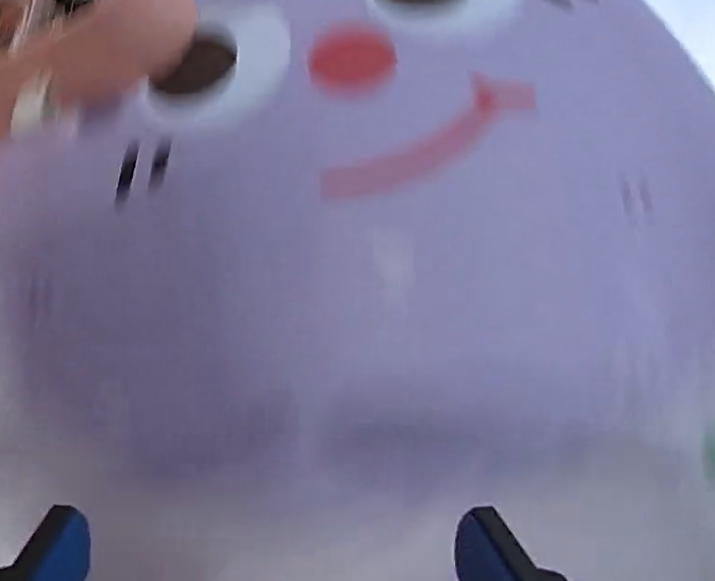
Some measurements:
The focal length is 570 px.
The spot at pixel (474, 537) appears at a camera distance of 9.9 cm.
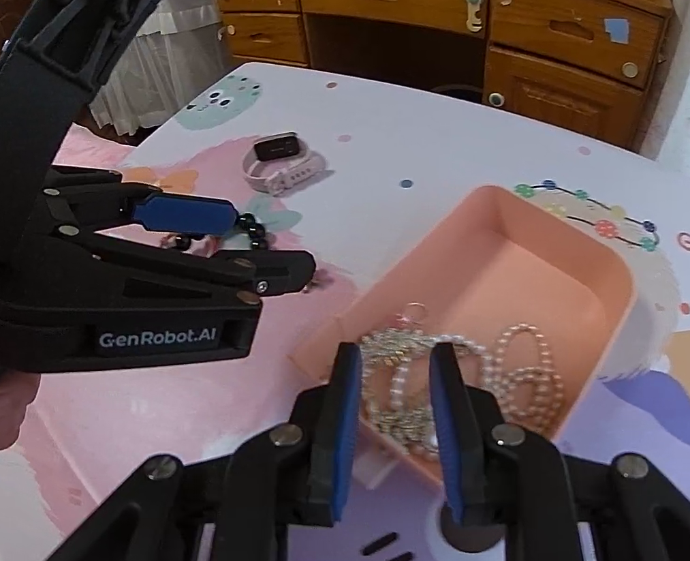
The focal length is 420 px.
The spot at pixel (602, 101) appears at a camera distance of 64.9 cm.
